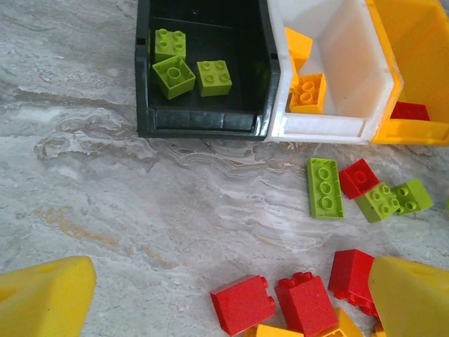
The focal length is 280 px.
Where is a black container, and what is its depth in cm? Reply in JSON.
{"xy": [229, 31], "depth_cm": 34.2}
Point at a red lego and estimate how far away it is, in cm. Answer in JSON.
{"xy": [306, 305], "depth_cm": 22.0}
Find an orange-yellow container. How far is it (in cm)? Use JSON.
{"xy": [412, 27], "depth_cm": 36.8}
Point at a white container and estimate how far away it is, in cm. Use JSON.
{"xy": [346, 49], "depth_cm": 32.1}
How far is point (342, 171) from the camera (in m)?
0.288
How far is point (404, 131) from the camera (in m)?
0.304
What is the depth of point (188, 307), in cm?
22.7
